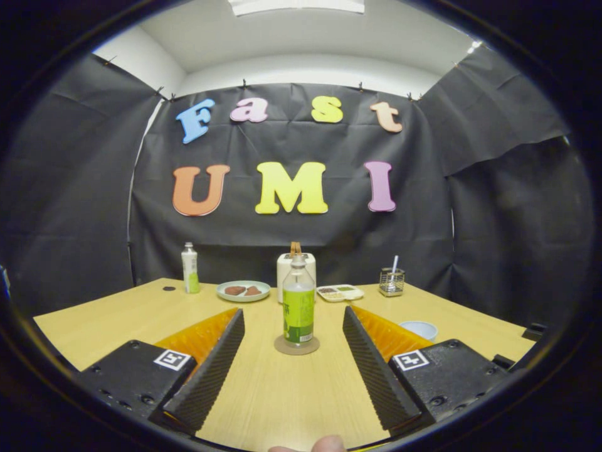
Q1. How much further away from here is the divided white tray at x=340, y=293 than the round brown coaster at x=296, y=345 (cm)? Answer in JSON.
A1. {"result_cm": 33.8}

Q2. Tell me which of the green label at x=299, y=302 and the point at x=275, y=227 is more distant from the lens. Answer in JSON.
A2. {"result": "point at x=275, y=227"}

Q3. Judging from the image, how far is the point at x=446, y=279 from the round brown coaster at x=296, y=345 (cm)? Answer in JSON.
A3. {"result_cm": 101.7}

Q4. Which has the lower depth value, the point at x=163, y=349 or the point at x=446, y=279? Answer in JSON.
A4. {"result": "point at x=163, y=349"}

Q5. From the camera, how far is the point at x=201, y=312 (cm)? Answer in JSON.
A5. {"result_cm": 46.8}

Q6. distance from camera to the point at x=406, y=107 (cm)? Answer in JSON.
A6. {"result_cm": 99.4}

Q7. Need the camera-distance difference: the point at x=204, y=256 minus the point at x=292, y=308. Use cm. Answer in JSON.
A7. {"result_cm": 52.8}

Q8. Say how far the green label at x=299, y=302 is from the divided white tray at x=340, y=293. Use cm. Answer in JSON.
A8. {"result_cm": 37.3}

